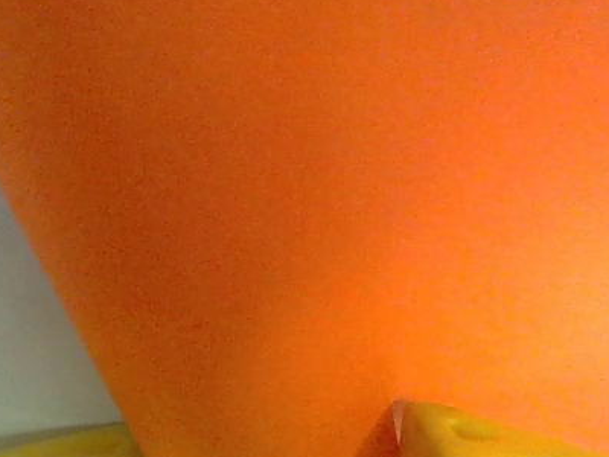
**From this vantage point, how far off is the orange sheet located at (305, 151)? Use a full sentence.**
The distance from the camera to the orange sheet located at (305, 151) is 7.4 cm.

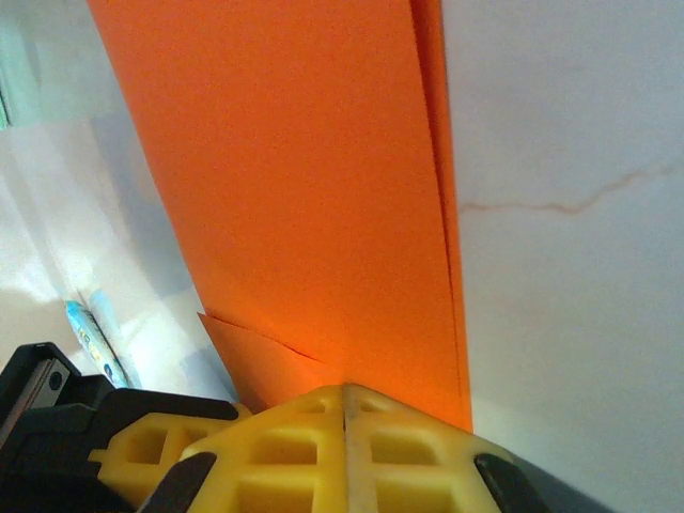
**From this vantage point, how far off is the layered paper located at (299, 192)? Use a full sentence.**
The distance from the camera to the layered paper located at (299, 192) is 7.8 cm.

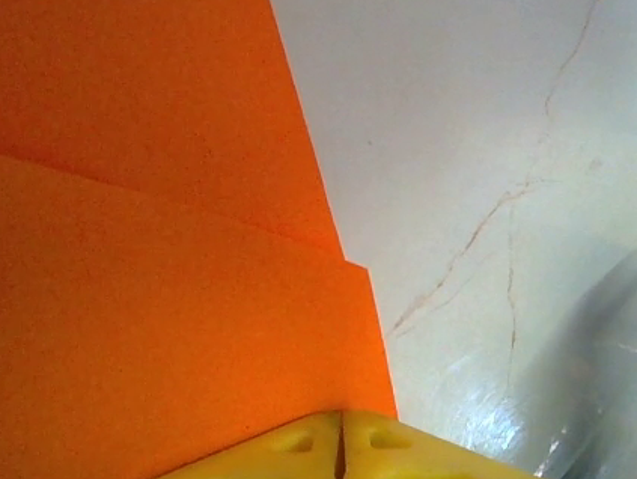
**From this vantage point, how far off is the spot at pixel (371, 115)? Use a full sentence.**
The distance from the camera to the spot at pixel (371, 115) is 8.3 cm.

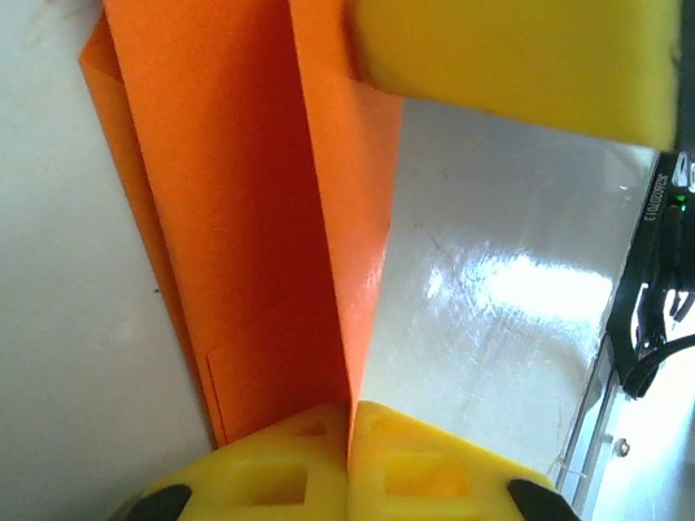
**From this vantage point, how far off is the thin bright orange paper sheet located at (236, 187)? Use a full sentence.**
The distance from the camera to the thin bright orange paper sheet located at (236, 187) is 7.2 cm.

